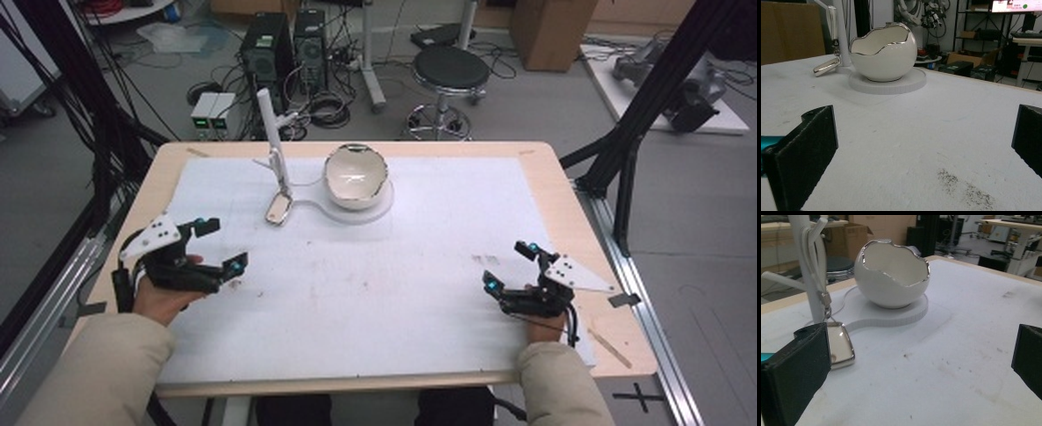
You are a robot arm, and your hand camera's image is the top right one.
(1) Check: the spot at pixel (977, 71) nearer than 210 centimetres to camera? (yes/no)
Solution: yes
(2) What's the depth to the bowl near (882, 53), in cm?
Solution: 32.2
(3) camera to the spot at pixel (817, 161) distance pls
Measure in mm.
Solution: 74
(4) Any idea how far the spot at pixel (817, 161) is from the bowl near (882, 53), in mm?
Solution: 271
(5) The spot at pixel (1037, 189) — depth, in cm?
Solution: 15.2
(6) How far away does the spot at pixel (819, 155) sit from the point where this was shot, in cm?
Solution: 7.5
